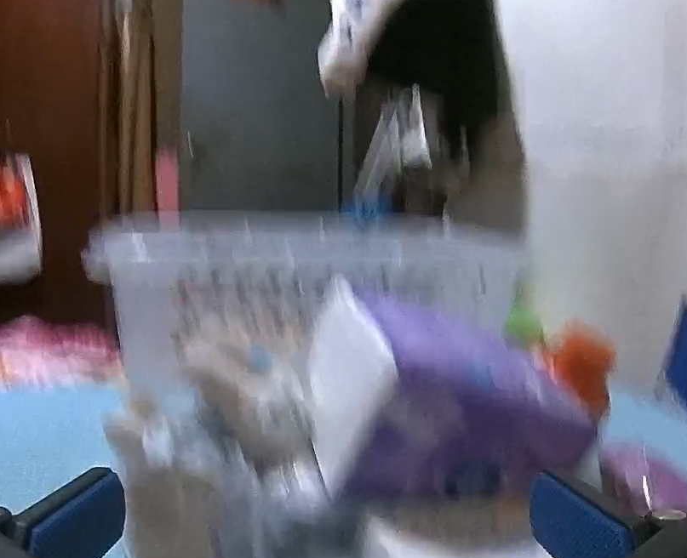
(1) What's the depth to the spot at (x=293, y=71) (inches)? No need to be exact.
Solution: Approx. 111 inches.
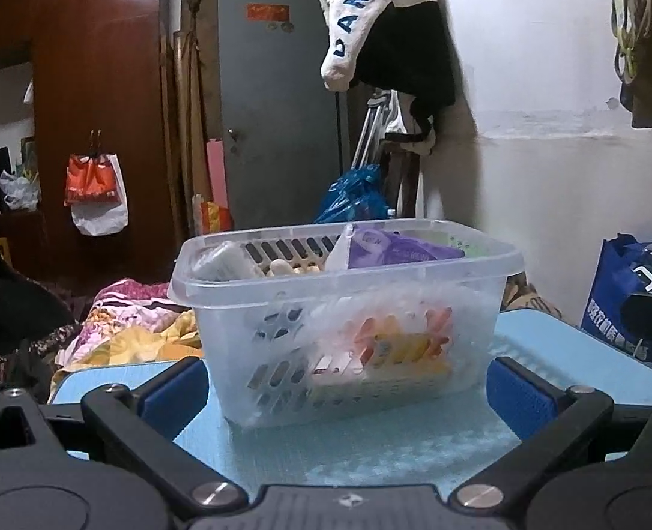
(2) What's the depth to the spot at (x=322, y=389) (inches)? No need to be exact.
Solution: Approx. 13 inches.
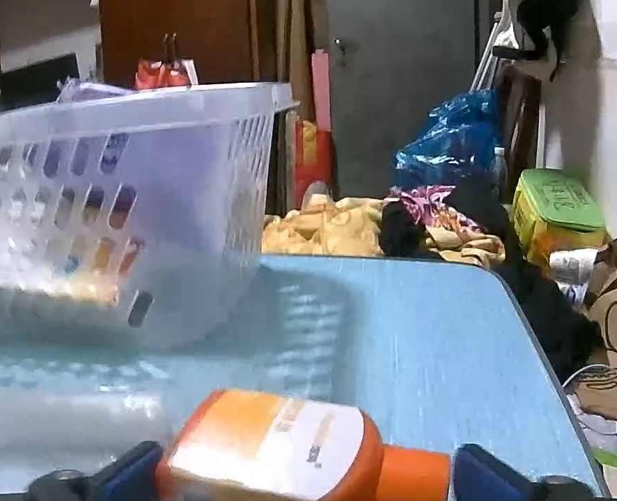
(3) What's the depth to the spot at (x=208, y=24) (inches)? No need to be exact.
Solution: Approx. 89 inches.
